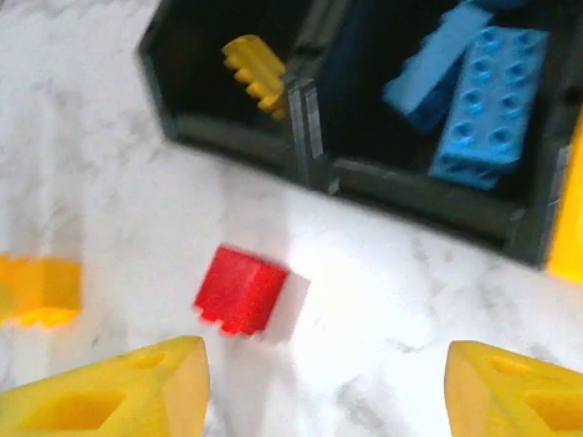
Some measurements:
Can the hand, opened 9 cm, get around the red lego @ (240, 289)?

Yes.

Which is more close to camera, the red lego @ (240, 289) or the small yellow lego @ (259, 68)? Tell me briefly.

The red lego is nearer the lens.

